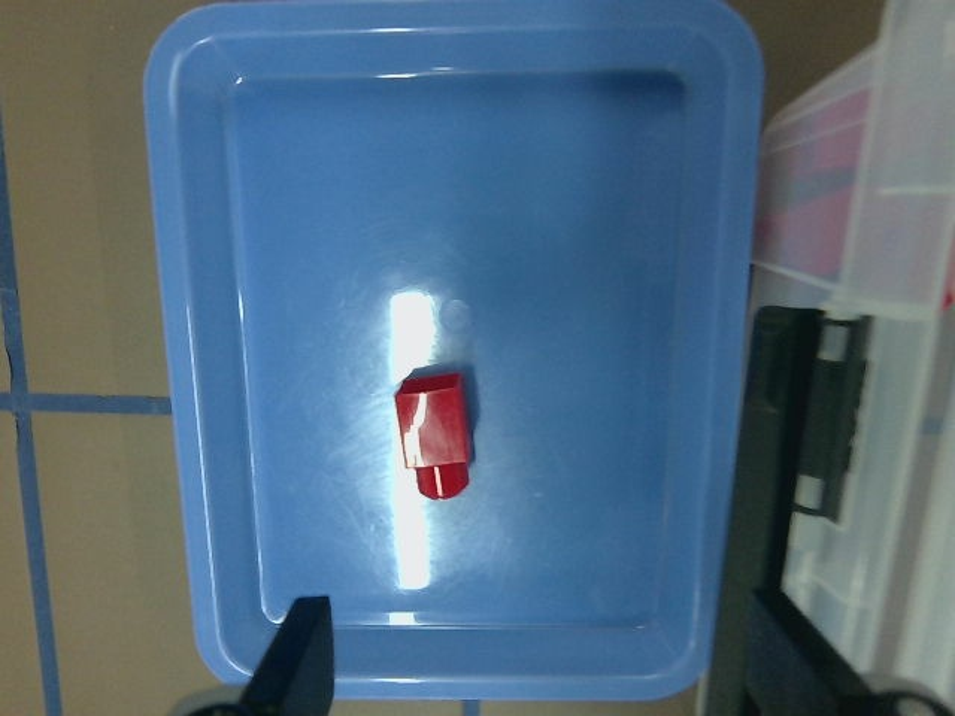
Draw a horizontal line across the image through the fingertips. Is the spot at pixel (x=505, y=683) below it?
Yes.
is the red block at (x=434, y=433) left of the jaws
yes
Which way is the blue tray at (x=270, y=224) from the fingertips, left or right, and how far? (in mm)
Roughly 114 millimeters to the left.
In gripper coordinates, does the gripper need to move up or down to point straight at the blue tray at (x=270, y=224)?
The gripper should go up.
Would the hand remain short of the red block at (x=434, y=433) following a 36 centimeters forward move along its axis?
no
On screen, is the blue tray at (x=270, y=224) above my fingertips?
Yes.
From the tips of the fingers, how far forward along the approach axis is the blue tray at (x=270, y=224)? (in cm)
18.2 centimeters forward.
